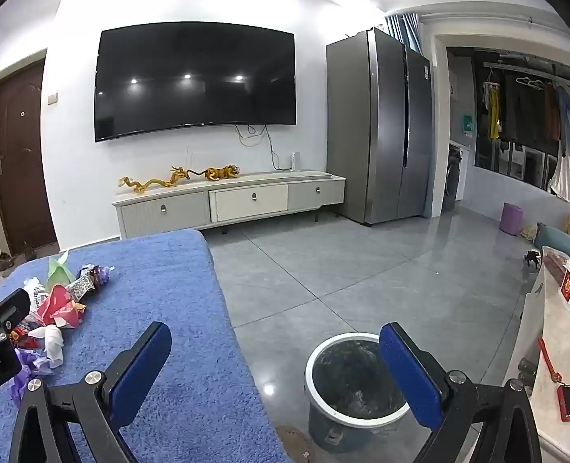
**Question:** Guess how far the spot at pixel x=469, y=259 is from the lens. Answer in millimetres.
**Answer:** 1521 millimetres.

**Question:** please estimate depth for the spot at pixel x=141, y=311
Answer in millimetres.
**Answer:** 295 millimetres.

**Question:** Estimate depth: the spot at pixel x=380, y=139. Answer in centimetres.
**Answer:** 177.0 centimetres.

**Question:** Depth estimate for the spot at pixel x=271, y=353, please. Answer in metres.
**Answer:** 0.787 metres.

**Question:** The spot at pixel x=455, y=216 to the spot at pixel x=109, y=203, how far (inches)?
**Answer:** 143.2 inches.

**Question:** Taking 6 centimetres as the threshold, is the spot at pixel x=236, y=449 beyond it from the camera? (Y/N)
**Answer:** Y.

